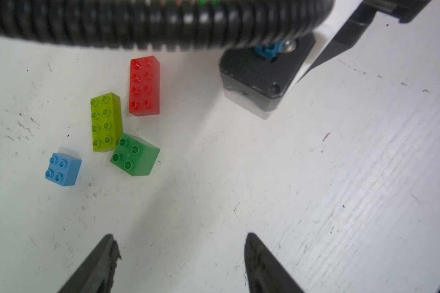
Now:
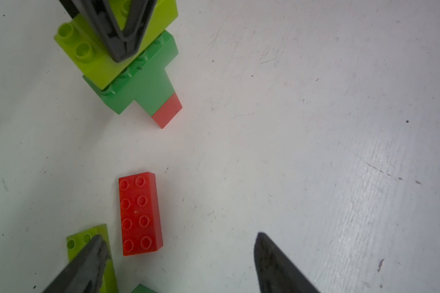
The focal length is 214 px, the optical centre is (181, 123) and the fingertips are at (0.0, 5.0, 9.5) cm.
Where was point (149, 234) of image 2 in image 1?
[149, 98]
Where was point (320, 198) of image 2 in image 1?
[290, 86]
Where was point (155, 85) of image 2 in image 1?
out of view
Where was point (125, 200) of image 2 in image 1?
[134, 76]
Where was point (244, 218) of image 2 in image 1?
[224, 98]
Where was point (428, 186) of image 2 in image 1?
[388, 80]
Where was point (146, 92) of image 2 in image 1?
out of view
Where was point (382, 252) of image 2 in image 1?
[330, 127]
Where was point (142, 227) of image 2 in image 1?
[144, 94]
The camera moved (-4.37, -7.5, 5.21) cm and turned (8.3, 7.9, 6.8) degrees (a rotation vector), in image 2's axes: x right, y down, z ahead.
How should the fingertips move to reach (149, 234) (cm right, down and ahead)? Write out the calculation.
In image 1: (149, 98)
Lens distortion: small, but non-square pixels can throw off triangulation
Depth by eye ≈ 18.7 cm
Right of the camera ≈ -2.8 cm
Down from the camera ≈ 9.1 cm
From the fingertips = (right, down, depth) − fingertips = (-2.8, 9.1, 18.7) − (0.0, 5.0, 9.5) = (-2.8, 4.1, 9.2) cm
Between the fingers? no
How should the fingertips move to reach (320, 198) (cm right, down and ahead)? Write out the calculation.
In image 1: (290, 86)
Lens distortion: small, but non-square pixels can throw off triangulation
Depth by eye ≈ 18.6 cm
Right of the camera ≈ 12.1 cm
Down from the camera ≈ 6.1 cm
From the fingertips = (right, down, depth) − fingertips = (12.1, 6.1, 18.6) − (0.0, 5.0, 9.5) = (12.1, 1.1, 9.1) cm
Between the fingers? no
